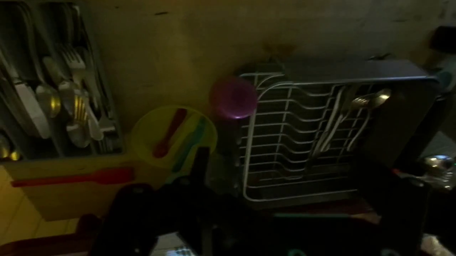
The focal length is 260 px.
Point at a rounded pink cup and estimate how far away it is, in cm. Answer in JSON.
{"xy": [233, 98], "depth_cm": 38.8}
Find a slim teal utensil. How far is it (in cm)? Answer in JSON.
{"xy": [191, 143], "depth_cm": 59.6}
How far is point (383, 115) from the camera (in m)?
0.55
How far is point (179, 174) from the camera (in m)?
0.64
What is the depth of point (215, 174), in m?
0.67
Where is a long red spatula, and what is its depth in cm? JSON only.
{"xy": [112, 176], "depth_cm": 63.0}
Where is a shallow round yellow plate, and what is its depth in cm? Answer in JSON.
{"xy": [140, 138], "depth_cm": 57.3}
